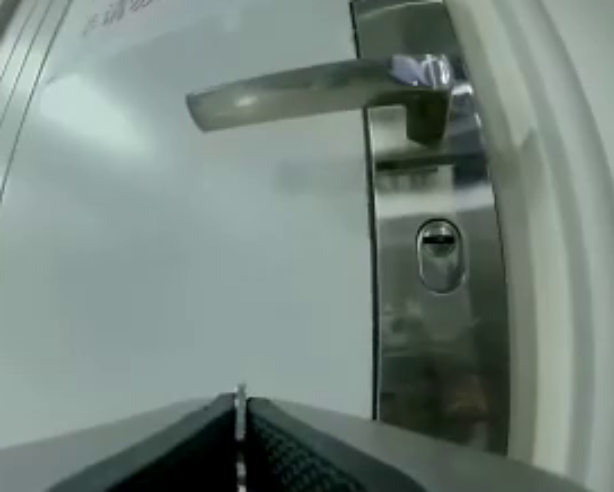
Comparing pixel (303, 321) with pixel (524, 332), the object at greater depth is pixel (303, 321).
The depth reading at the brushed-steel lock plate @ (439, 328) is seventeen centimetres.
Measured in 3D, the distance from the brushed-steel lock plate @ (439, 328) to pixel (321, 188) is eleven centimetres.
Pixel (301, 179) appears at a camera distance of twenty-two centimetres.
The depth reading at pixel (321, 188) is twenty-two centimetres.
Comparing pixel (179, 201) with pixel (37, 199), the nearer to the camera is pixel (179, 201).
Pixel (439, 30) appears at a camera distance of twenty-two centimetres.
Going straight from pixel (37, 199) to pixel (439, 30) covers forty-one centimetres.
